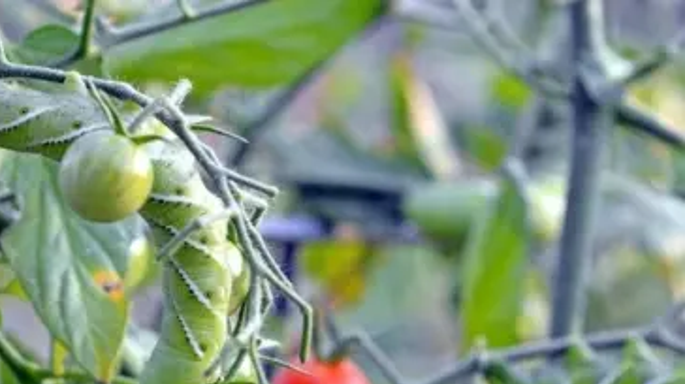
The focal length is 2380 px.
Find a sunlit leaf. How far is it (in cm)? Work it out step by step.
Position in the image: (70, 266)
Edge pixels: (23, 155), (113, 373)
Span in the image = sqrt((113 - 23)^2 + (373 - 155)^2) = 236 px
Real span ≈ 4.6 cm
Depth = focal length * real span / span in the image = 2380 * 4.6 / 236 = 46.4 cm
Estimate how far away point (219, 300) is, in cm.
37.4
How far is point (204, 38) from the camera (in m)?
0.592
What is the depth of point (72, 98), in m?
0.376
